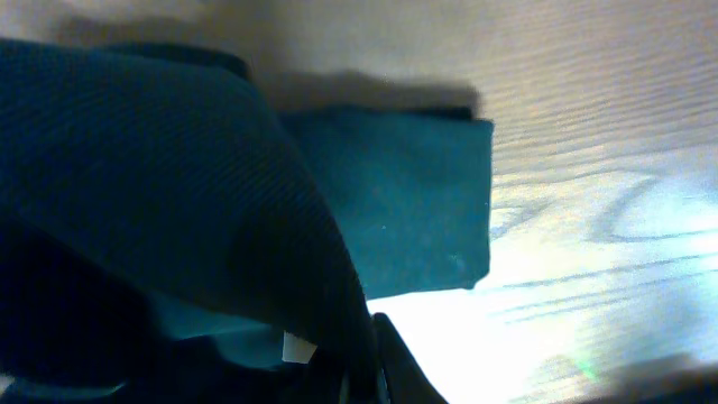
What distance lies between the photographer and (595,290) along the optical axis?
0.914 feet

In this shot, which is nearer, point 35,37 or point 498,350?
point 35,37

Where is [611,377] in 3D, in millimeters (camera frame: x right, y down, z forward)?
(214, 149, 308)

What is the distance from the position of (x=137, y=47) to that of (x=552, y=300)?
0.322 m

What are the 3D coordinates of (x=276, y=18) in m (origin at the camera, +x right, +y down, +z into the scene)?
(-0.047, -0.101, 0.199)

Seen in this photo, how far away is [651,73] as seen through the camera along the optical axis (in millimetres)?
233

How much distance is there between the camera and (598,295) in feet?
0.921

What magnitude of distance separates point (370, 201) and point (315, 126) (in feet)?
0.181

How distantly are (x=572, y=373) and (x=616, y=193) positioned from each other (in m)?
0.155

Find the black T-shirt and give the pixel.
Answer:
[168, 191]

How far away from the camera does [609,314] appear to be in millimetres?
287

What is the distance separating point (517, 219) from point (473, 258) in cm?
4.2

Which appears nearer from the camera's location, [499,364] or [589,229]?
[589,229]

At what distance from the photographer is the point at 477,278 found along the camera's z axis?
254mm

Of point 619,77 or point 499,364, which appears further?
point 499,364

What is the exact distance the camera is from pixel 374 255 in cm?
23.4

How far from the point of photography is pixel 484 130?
217mm

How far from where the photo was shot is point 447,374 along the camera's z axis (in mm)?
287
